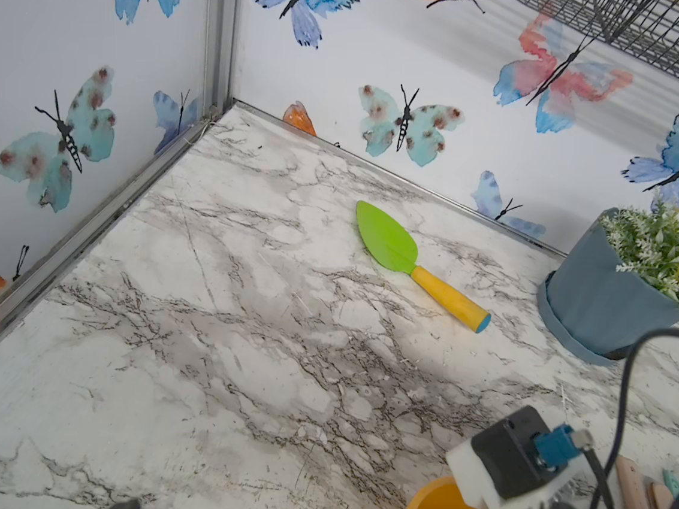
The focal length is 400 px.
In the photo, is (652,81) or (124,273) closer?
(124,273)

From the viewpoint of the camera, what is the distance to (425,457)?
0.348 metres

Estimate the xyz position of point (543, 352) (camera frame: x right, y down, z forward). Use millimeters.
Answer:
(241, 110, 474)

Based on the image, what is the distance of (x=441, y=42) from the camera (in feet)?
1.734

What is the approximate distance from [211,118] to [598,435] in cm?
63.8

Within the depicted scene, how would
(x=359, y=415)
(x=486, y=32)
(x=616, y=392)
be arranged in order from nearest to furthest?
(x=359, y=415)
(x=616, y=392)
(x=486, y=32)

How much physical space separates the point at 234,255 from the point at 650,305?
1.392ft

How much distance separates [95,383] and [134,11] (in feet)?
1.143

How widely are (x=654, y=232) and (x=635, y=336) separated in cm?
10.8

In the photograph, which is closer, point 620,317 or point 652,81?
point 620,317

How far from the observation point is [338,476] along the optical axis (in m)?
0.316

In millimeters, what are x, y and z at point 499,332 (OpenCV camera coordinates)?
(188, 88, 472)

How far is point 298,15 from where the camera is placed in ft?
1.816

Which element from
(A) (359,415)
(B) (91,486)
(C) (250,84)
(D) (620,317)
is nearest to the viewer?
(B) (91,486)

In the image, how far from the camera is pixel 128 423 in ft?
0.970

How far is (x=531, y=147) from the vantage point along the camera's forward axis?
22.58 inches

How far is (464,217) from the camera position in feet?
1.967

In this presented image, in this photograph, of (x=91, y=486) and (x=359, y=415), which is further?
(x=359, y=415)

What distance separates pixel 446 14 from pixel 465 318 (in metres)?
0.342

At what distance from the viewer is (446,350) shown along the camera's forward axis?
0.431 meters

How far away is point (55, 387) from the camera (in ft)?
0.975

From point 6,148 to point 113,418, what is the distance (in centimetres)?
23.0

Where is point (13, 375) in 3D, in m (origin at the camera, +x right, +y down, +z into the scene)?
(-0.247, 0.087, 0.294)
